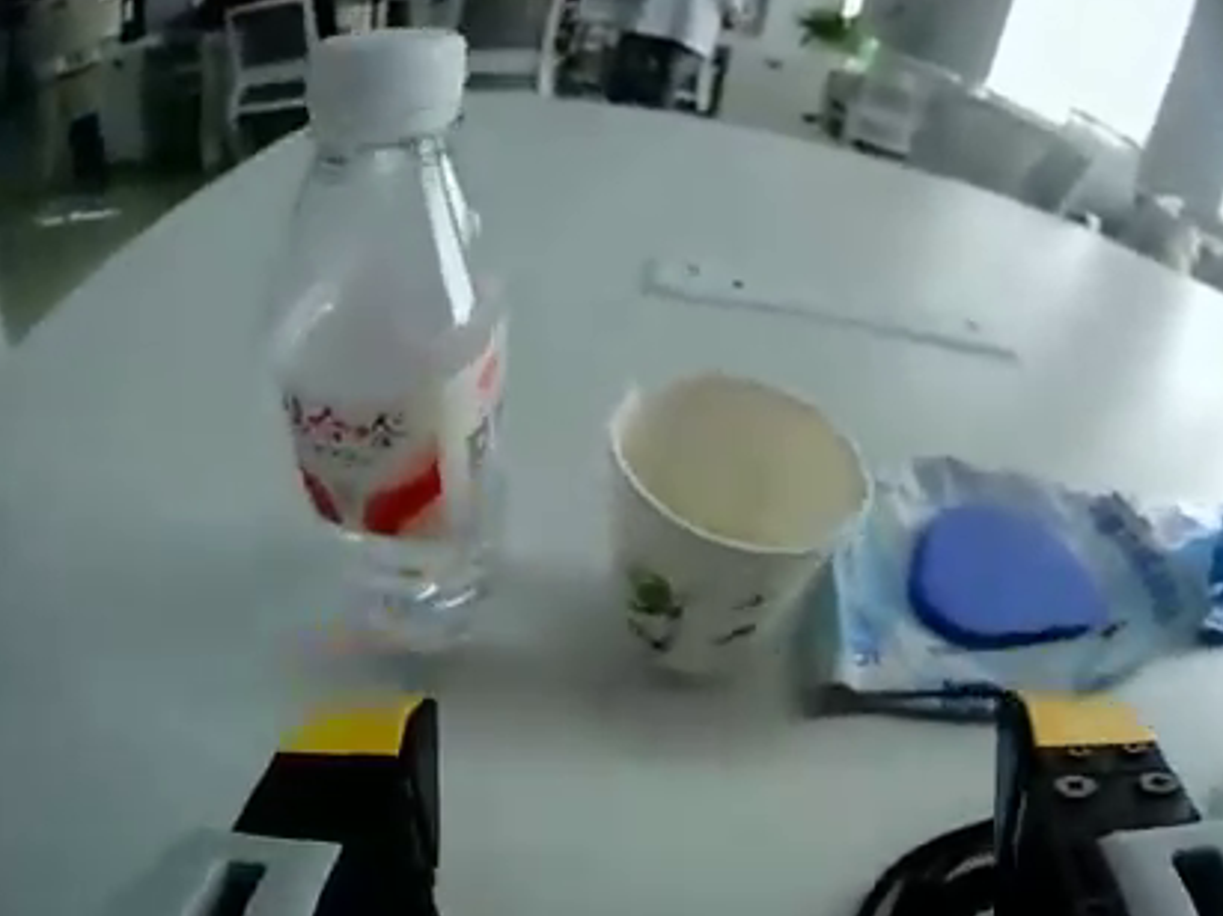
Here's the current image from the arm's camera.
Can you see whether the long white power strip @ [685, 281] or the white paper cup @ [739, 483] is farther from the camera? The long white power strip.
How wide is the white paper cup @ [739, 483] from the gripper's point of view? 6.6 centimeters.
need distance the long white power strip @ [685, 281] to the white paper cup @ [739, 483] 25.0 centimeters.
